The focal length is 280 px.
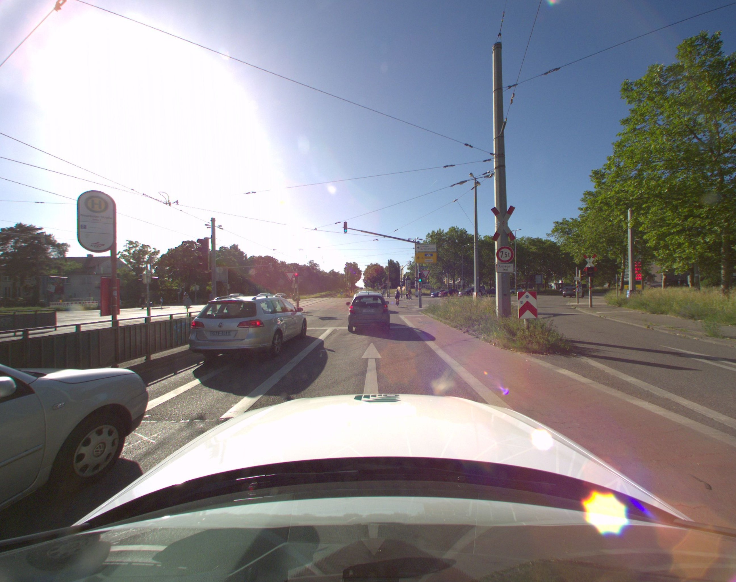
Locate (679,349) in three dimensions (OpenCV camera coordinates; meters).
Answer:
(7.73, 1.51, 6.95)

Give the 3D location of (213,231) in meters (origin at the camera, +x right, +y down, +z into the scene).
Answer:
(-5.38, -1.94, 9.31)

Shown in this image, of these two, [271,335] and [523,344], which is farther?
[523,344]

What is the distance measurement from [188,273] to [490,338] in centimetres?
6978

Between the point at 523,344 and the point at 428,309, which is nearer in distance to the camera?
the point at 523,344

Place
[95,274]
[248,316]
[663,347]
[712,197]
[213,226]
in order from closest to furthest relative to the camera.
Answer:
[248,316]
[663,347]
[213,226]
[712,197]
[95,274]

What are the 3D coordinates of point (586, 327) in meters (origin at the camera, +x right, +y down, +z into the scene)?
(8.59, 1.53, 11.11)

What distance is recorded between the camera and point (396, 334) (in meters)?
10.0

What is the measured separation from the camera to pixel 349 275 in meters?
75.3

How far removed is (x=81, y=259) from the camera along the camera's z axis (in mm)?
74562

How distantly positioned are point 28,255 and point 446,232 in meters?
88.3

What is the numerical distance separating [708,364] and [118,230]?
1239cm

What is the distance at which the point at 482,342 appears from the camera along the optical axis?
819 centimetres

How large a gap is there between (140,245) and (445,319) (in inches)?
2848

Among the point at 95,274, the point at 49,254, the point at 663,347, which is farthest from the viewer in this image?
the point at 95,274

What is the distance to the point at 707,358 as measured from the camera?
238 inches

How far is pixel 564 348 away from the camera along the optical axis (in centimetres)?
683

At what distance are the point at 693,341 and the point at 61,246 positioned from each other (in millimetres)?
87382

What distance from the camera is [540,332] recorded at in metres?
7.63

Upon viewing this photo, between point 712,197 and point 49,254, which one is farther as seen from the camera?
point 49,254

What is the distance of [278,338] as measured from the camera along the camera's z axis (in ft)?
22.8

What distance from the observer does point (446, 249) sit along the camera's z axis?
71851 millimetres

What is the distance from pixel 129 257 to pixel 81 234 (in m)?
73.7
